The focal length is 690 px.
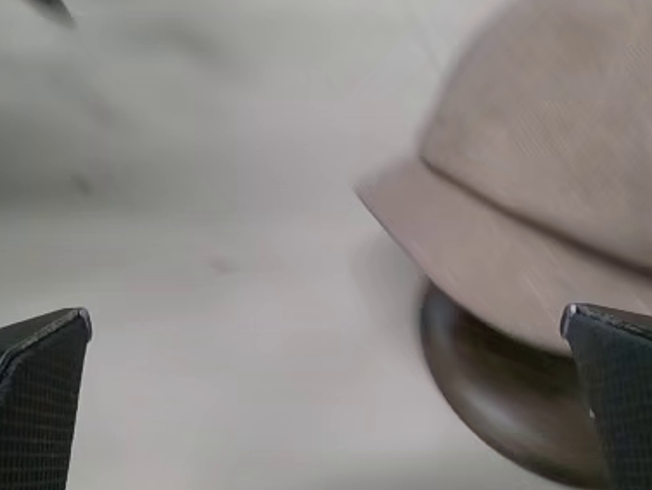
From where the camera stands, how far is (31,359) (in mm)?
73

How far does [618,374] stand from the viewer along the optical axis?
0.094 m

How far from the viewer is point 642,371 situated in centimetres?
8.8

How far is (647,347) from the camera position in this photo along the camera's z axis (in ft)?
0.287

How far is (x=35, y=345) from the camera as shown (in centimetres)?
7.6

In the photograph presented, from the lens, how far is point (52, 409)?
7.9cm

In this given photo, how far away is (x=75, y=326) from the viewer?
0.091m

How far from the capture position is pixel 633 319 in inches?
3.79
